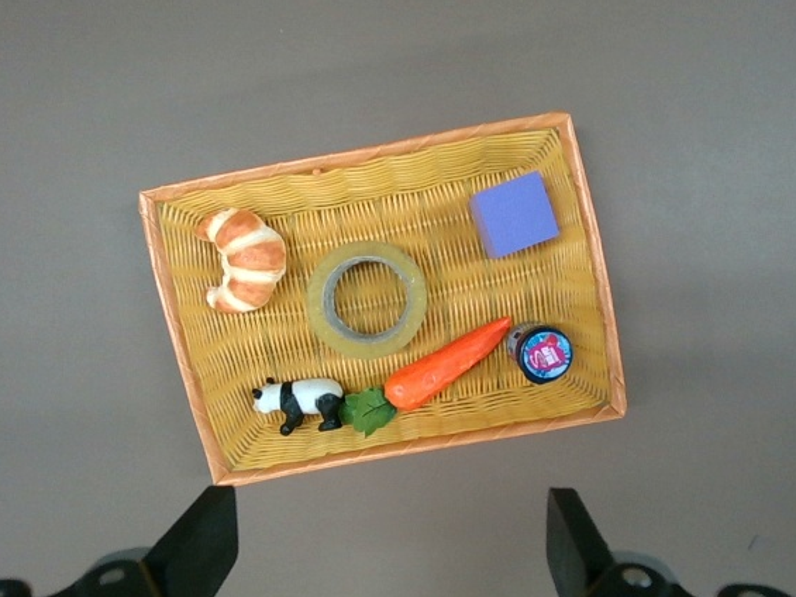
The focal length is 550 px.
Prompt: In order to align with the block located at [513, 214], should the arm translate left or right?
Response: right

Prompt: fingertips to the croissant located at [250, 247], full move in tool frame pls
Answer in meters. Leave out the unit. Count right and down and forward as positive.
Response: (-0.152, -0.095, 0.346)

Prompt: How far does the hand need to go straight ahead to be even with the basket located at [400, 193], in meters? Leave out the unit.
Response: 0.394

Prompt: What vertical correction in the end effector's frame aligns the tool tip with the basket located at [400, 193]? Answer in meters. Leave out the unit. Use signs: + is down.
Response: -0.150

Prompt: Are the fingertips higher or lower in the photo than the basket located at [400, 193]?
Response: lower

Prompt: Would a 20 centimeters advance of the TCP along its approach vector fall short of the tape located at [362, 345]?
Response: yes

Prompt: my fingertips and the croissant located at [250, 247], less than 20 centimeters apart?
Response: no

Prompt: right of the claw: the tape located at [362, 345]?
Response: no

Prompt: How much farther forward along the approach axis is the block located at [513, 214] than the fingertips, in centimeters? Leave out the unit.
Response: 33.2

